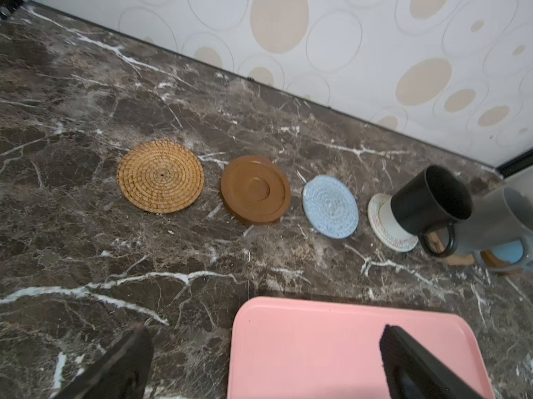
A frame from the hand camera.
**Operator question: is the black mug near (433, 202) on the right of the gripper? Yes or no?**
yes

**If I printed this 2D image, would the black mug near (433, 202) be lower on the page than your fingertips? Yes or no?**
no

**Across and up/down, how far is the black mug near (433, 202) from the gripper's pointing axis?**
right by 23.0 cm, down by 4.9 cm

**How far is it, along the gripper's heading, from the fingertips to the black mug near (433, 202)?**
22.4 cm

